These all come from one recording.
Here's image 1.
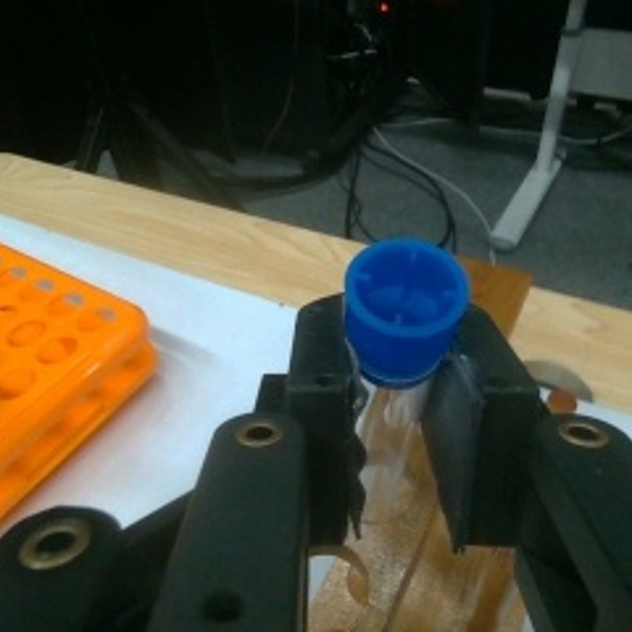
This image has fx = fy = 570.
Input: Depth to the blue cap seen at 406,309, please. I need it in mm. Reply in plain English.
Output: The distance from the camera to the blue cap seen at 406,309 is 81mm.
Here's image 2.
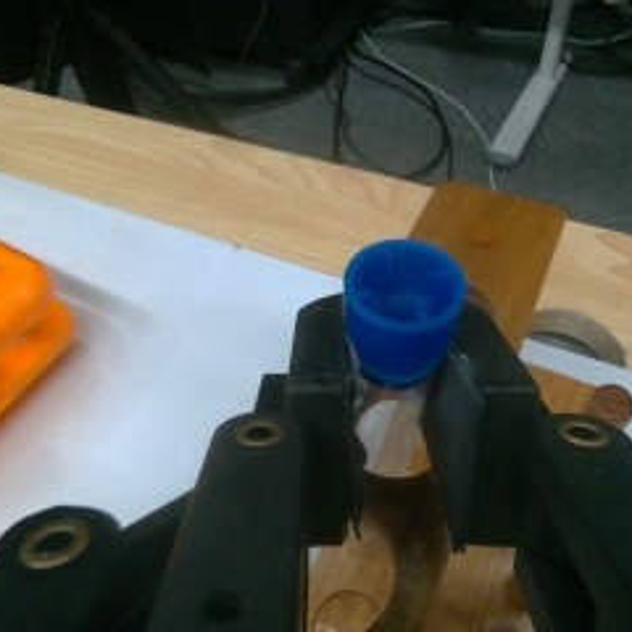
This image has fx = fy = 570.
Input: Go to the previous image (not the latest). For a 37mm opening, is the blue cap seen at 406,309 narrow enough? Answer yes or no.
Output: yes
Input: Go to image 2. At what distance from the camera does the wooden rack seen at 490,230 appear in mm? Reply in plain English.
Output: The wooden rack seen at 490,230 is at a depth of 145mm.
